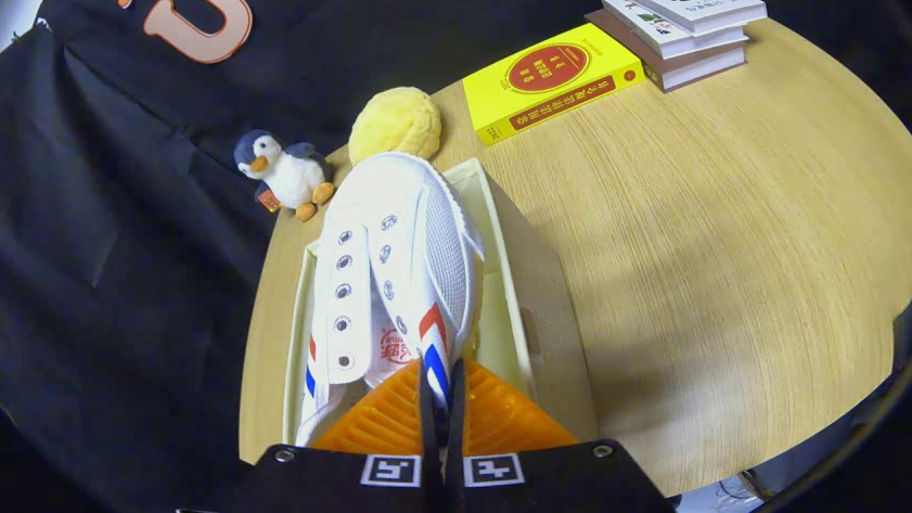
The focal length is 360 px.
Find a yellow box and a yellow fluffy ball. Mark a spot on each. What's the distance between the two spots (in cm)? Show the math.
Yellow box: pixel (576, 67), depth: about 46.5 cm
Yellow fluffy ball: pixel (398, 124), depth: about 53.1 cm
Gap across the image: about 28.5 cm
Depth gap = 53.1 - 46.5 = 6.6 cm
Distance = sqrt(gap across the image^2 + depth gap^2) = sqrt(28.5^2 + 6.6^2) = 29.3 cm
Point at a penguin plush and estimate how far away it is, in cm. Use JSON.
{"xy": [292, 170], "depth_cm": 67.3}
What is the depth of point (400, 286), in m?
0.141
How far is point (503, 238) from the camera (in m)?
0.205
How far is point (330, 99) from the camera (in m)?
0.864
